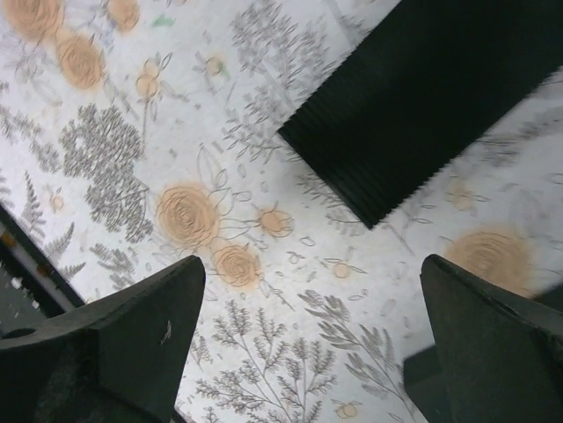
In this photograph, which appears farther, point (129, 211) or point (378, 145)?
point (129, 211)

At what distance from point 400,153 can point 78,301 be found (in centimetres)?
24.2

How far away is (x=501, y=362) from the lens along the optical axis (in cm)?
8.0

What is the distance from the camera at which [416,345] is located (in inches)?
8.61

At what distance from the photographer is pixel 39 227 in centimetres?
26.9

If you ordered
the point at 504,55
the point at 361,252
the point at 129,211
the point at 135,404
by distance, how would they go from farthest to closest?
the point at 129,211, the point at 361,252, the point at 504,55, the point at 135,404

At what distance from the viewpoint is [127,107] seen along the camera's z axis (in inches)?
8.94

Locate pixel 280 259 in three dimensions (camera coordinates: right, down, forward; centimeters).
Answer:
(0.0, 2.8, 22.7)

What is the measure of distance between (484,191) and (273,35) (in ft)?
0.44

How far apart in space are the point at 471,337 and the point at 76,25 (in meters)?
0.25

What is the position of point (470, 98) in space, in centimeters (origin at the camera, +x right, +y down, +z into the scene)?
(7.9, -4.8, 15.4)

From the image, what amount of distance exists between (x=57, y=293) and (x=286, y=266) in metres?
0.17

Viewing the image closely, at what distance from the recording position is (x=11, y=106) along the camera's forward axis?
9.77 inches

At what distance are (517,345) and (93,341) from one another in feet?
0.28

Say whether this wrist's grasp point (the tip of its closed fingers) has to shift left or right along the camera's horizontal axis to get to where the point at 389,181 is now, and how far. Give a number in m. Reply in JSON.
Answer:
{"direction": "right", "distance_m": 0.038}

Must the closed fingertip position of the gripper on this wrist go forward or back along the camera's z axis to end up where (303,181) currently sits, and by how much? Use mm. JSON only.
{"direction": "forward", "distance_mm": 62}

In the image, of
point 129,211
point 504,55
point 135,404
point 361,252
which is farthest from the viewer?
point 129,211

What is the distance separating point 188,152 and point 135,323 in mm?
143

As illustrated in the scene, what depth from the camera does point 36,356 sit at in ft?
0.21

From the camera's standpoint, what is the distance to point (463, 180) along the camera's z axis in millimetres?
187

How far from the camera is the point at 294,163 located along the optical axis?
0.686 ft

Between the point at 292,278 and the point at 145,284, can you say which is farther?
the point at 292,278

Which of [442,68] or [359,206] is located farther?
[359,206]

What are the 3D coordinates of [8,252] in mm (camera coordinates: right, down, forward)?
(-191, 29, 282)

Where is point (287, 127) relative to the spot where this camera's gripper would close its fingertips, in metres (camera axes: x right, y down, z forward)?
(-0.009, -0.059, 0.030)

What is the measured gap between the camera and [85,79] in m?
0.23

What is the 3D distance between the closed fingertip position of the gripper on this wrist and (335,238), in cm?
6.9
